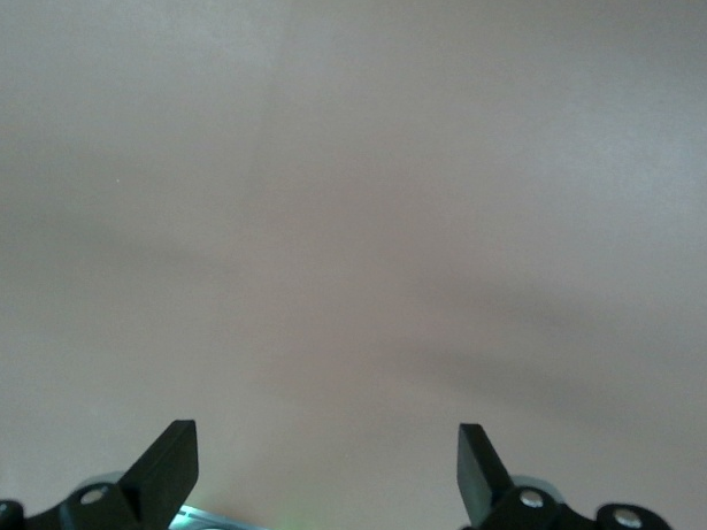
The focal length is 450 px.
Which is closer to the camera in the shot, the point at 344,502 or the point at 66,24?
the point at 66,24

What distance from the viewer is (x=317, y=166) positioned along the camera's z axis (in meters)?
0.48

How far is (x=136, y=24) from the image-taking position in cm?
45.8

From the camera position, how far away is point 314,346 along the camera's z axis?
541mm

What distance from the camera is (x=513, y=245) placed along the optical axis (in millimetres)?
495

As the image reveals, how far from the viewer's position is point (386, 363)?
1.776ft

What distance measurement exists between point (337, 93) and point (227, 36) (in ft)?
0.41

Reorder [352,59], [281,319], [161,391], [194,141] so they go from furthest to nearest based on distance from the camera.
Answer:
[161,391], [281,319], [194,141], [352,59]

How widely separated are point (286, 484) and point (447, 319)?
1.039 ft

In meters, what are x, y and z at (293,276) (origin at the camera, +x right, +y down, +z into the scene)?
(-0.069, 0.013, 0.519)

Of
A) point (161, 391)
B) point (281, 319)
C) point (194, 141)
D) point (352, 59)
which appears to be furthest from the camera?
point (161, 391)

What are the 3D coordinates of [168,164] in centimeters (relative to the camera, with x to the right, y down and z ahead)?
(-20.4, -11.0, 49.4)

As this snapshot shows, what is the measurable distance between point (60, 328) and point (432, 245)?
1.532ft

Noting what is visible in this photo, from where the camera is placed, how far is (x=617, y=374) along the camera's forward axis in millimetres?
529

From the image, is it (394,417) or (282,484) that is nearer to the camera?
(394,417)

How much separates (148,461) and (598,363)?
0.54 m

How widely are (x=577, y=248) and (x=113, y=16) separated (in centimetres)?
55.1

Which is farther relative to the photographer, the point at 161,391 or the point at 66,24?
the point at 161,391

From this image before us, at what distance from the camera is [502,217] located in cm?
48.8

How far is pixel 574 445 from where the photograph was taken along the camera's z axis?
55.7 cm

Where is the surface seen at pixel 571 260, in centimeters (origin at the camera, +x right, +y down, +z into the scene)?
(24.7, -0.5, 49.6)

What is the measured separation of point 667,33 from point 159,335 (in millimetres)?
643

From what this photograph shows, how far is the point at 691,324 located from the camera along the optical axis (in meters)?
0.51
